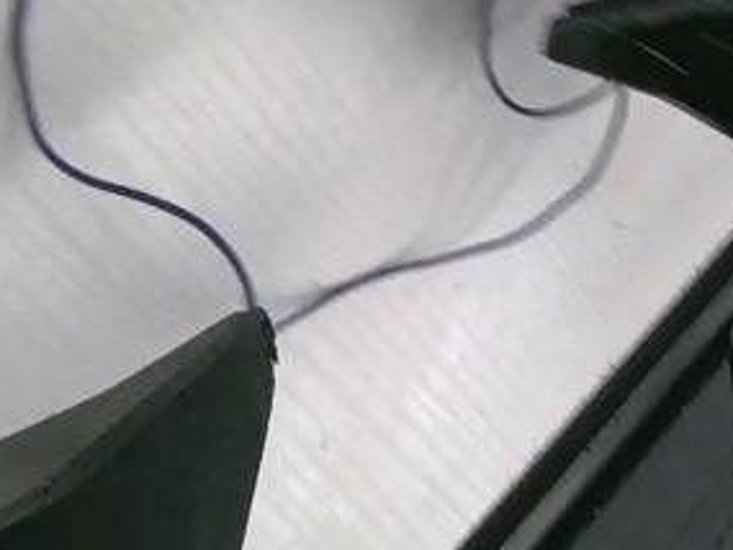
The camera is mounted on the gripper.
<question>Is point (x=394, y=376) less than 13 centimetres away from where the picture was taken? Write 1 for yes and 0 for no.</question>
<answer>0</answer>
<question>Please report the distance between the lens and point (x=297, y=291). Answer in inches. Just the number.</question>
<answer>9.8</answer>
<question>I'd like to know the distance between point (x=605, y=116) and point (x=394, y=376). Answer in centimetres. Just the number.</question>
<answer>9.6</answer>
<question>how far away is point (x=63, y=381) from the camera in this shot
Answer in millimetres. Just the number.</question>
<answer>224</answer>
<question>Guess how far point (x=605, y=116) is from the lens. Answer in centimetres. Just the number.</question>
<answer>28.5</answer>
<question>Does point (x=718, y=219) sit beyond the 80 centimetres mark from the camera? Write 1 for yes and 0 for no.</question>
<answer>0</answer>
